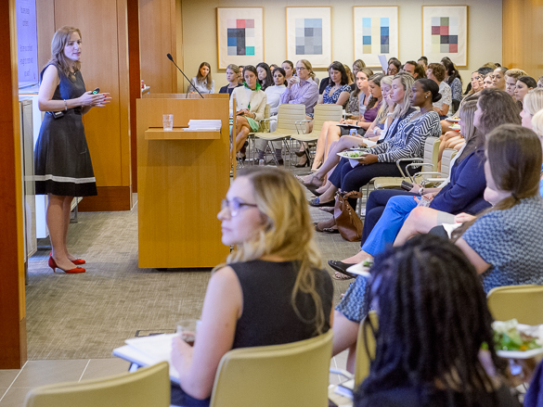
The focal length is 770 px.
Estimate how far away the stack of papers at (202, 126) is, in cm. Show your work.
Edge pixels: (188, 125), (221, 125)
Real size ≈ 23.1 cm
Size in the image = 221 − 188 = 33 px
Distance = focal length × real size / size in the image = 770 × 23.1 / 33 = 539.0 cm
